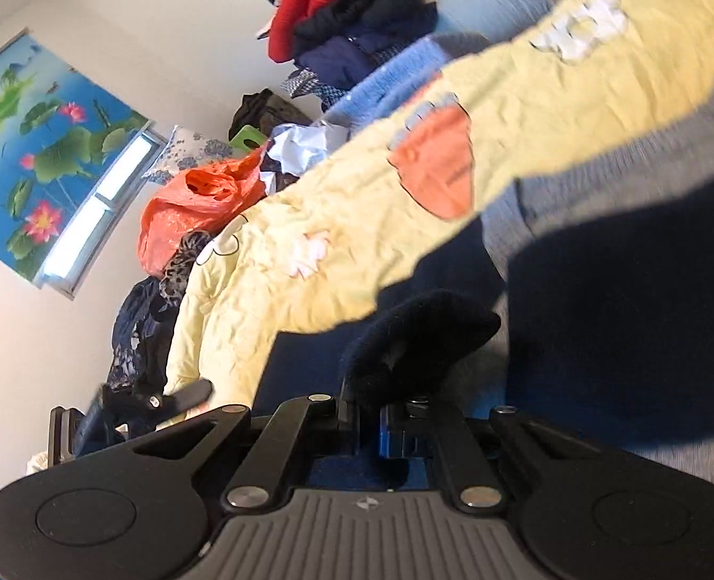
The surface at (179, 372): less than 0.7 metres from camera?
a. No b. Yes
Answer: b.
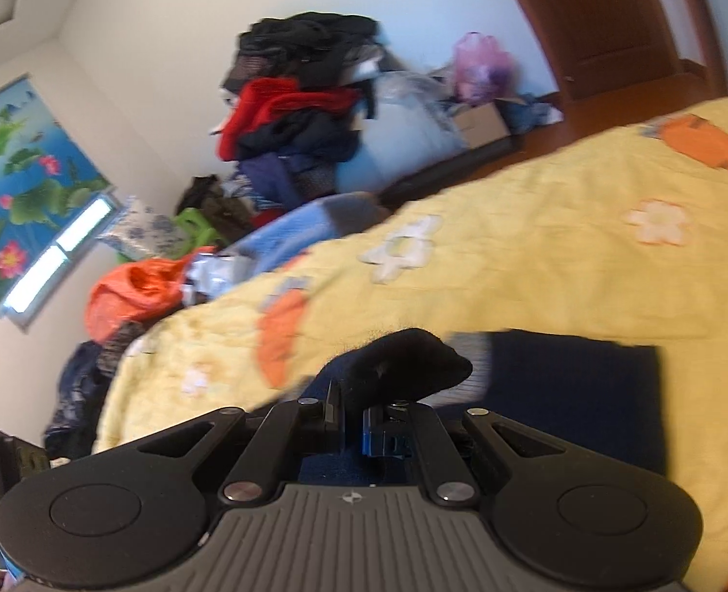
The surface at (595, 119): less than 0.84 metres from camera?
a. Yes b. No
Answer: b.
